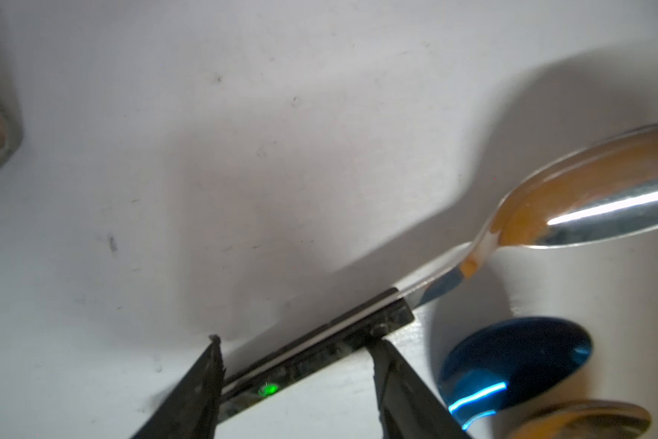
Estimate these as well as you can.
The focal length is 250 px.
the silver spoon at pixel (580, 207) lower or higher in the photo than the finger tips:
higher
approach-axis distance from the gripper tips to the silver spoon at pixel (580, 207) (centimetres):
1.0
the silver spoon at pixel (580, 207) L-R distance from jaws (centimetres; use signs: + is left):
-9.2
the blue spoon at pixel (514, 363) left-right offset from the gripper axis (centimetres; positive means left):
-7.0
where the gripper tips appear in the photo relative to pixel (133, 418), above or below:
above
